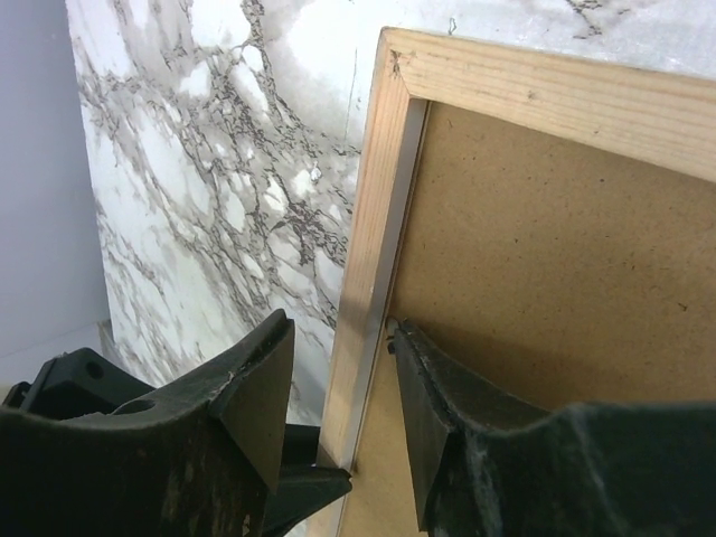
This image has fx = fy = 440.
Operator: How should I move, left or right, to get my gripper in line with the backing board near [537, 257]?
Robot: right
